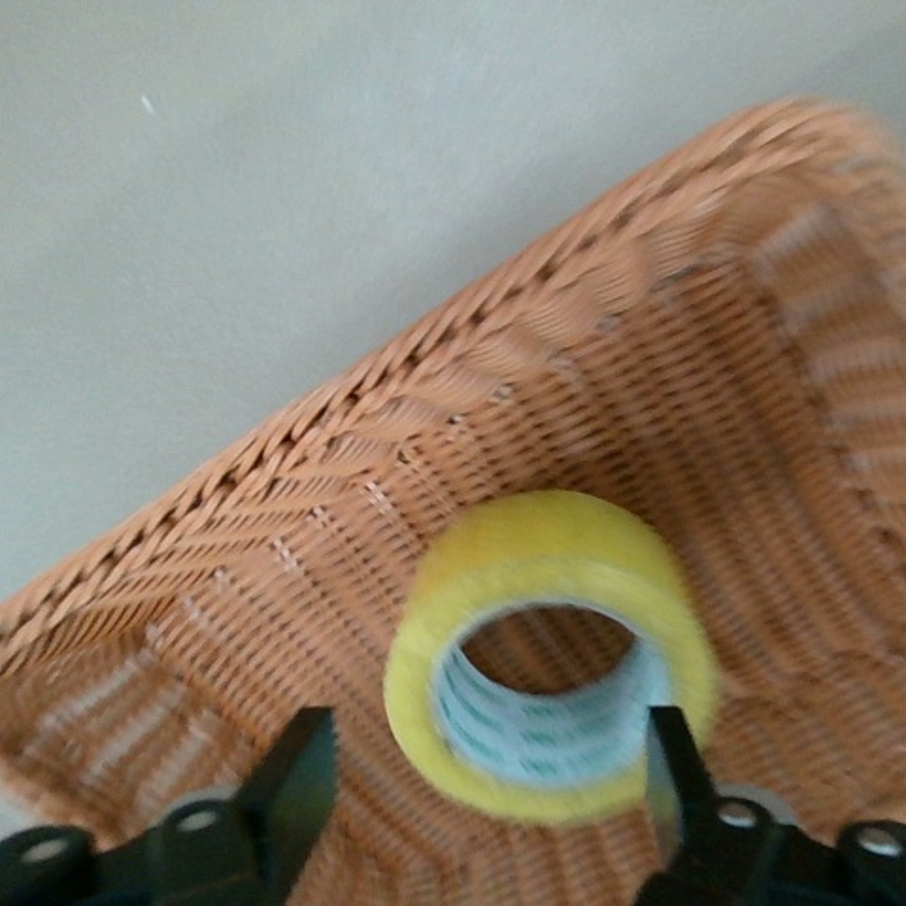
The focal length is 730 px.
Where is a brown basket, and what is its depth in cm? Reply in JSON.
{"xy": [742, 353], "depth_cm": 25.4}
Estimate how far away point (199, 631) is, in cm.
29.0
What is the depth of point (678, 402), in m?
0.260
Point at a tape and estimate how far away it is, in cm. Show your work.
Pixel: (540, 759)
Edge pixels: (506, 815), (613, 504)
Span in the image = sqrt((613 - 506)^2 + (815 - 504)^2) = 329 px
Actual span: about 11.6 cm
Depth = focal length * actual span / span in the image = 730 * 11.6 / 329 = 25.7 cm
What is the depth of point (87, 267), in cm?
24.5
